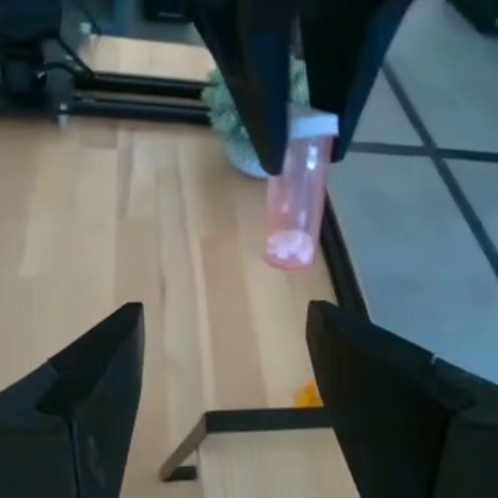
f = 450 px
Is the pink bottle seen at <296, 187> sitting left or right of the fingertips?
right
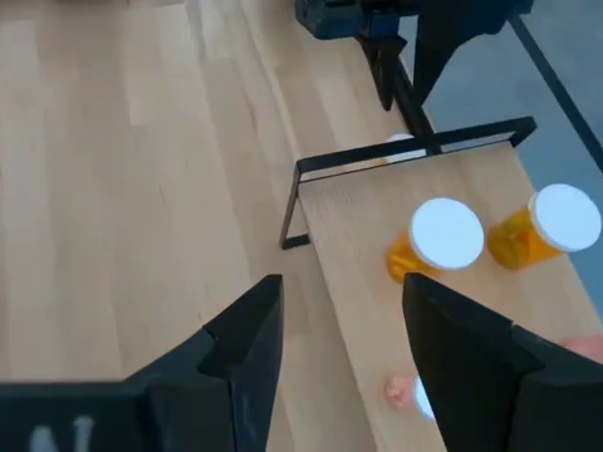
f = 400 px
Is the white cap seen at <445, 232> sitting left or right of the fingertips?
right
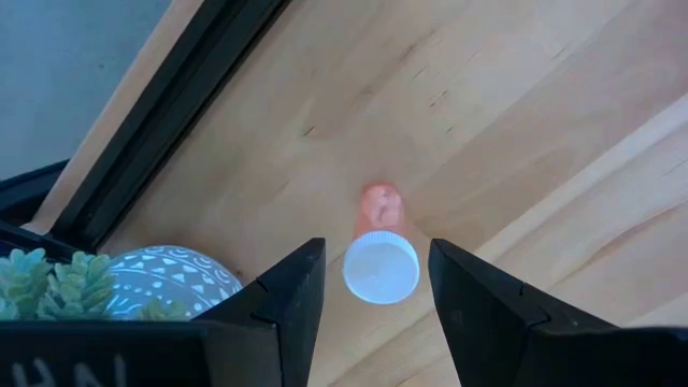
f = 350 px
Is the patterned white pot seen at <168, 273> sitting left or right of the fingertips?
left
